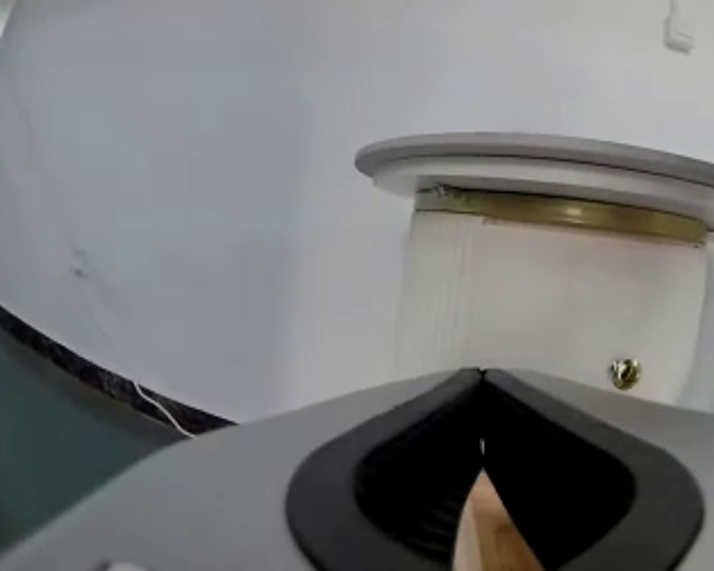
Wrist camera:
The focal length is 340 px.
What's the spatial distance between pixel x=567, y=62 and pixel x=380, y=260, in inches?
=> 28.7
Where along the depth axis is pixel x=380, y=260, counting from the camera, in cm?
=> 85.1
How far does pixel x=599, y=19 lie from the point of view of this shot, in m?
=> 0.602
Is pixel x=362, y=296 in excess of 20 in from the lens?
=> yes
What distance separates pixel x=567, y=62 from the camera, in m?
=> 0.653
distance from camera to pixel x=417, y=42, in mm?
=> 758
